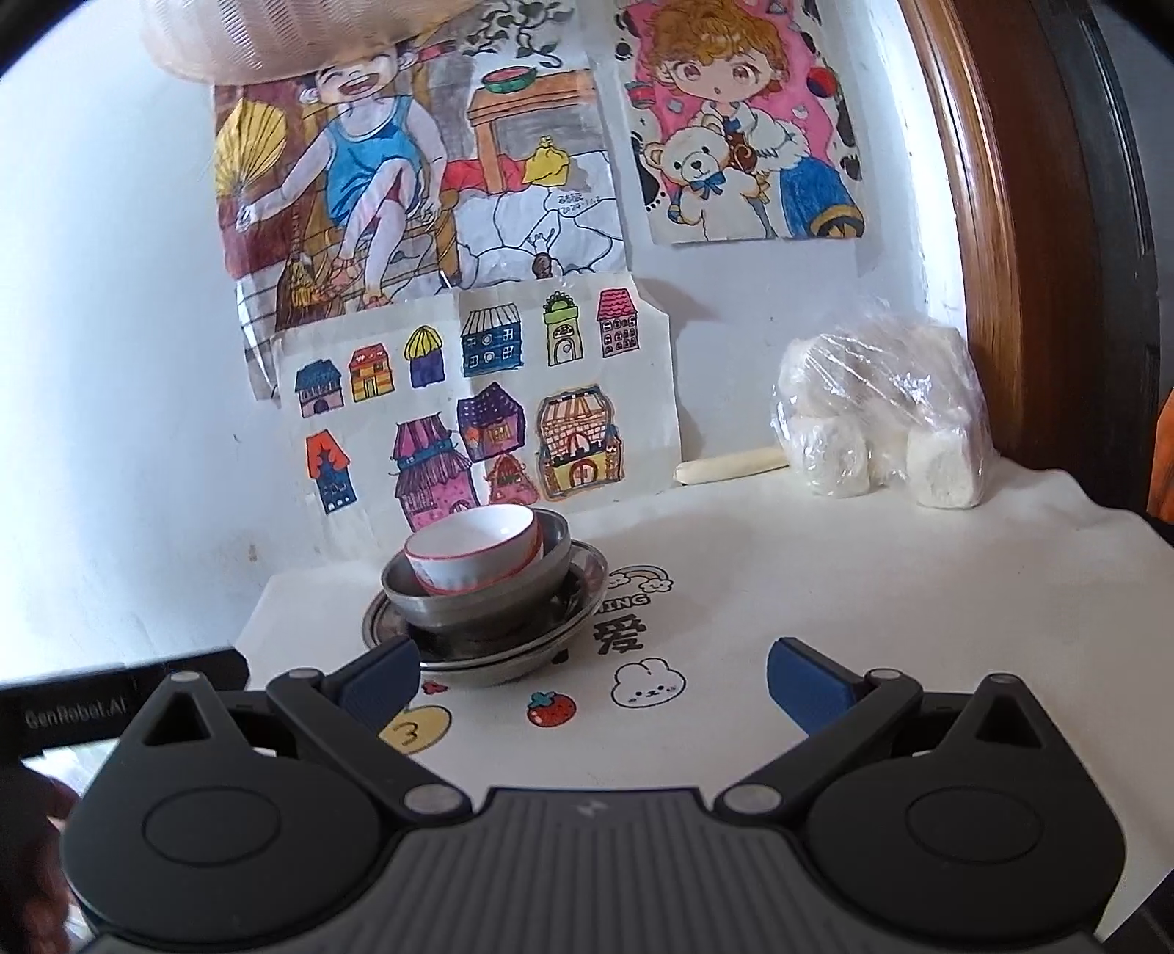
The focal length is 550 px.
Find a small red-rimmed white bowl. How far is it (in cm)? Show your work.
Pixel: (467, 551)
Opposite edges: (413, 569), (538, 526)
Size in the image = √((538 − 413)² + (569 − 526)²) = 132 px
Real size ≈ 8.3 cm
Depth = focal length × real size / size in the image = 550 × 8.3 / 132 = 34.6 cm
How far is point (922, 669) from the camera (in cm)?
24.8
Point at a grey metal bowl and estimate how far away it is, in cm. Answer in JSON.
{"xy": [483, 614], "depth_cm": 30.3}
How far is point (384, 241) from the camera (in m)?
0.423
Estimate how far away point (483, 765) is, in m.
0.249
